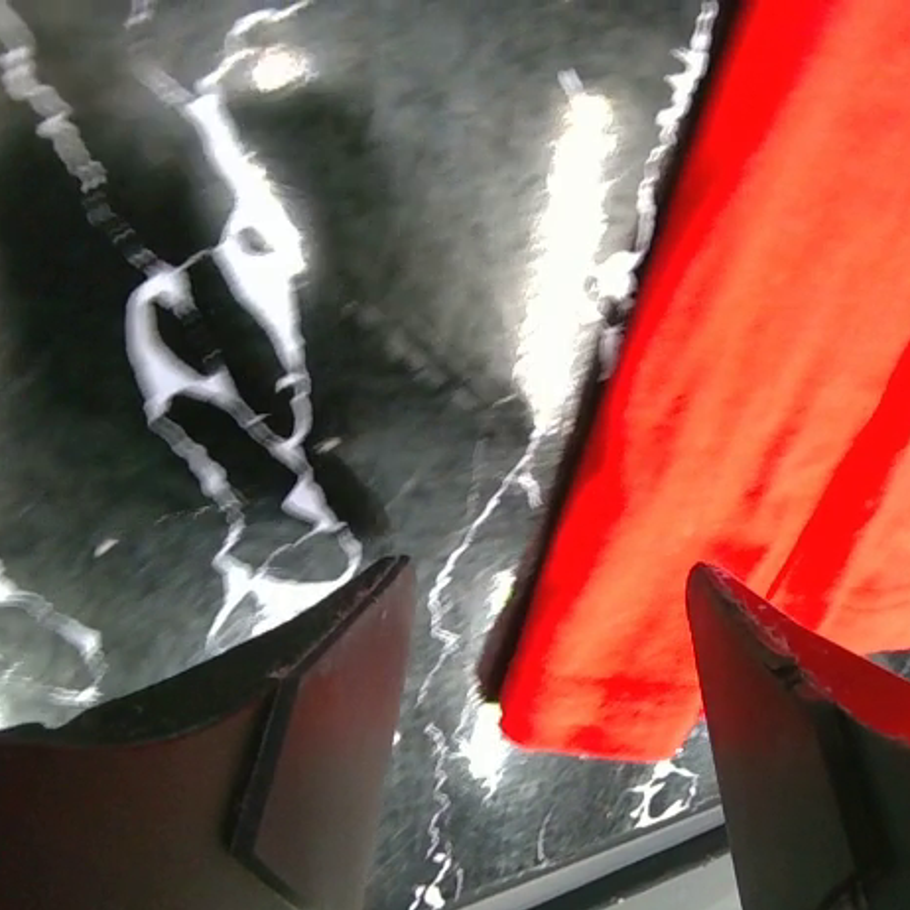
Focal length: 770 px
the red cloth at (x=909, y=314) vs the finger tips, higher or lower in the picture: higher
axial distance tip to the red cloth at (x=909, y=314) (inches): 3
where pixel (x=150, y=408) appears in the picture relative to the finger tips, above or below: above
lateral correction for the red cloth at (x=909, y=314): right
